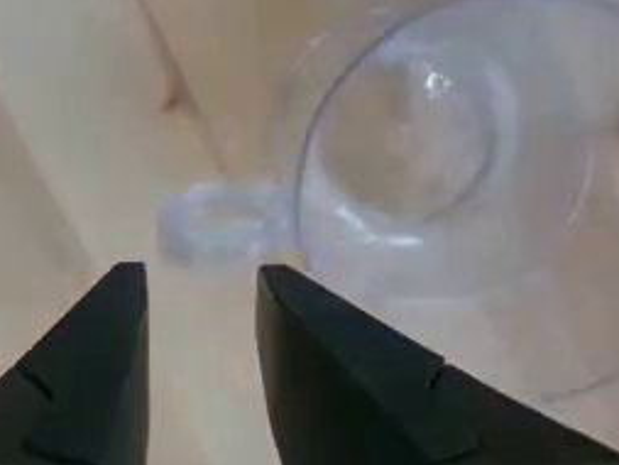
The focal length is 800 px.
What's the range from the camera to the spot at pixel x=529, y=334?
Roughly 0.239 metres from the viewpoint.

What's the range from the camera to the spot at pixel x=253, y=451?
Roughly 0.238 metres from the viewpoint.

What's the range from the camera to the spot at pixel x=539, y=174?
Roughly 0.228 metres from the viewpoint.

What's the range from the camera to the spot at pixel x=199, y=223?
Roughly 0.218 metres from the viewpoint.

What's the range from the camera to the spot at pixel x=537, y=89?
Roughly 0.222 metres from the viewpoint.

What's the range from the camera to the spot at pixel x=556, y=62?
Roughly 0.220 metres from the viewpoint.

